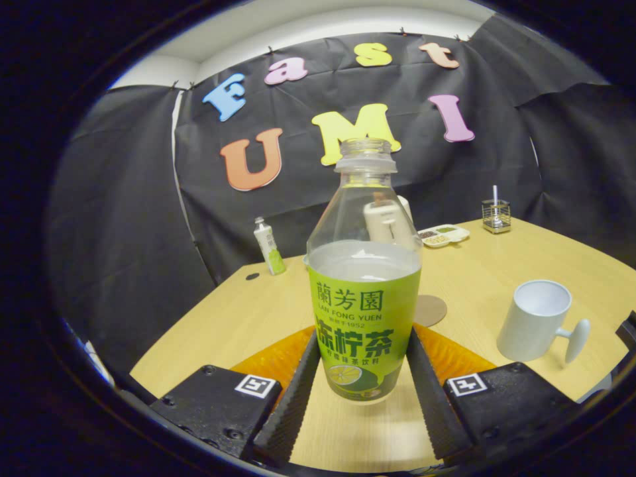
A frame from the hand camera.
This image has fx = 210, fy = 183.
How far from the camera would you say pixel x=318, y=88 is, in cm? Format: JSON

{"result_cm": 70.4}

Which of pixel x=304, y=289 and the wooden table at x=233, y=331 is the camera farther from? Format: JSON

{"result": "pixel x=304, y=289"}

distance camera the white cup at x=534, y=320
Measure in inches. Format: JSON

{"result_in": 4.0}

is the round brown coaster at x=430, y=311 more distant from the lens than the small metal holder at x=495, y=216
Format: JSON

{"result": false}

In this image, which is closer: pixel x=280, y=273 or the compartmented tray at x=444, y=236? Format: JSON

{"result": "compartmented tray at x=444, y=236"}

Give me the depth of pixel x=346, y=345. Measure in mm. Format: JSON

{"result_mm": 92}

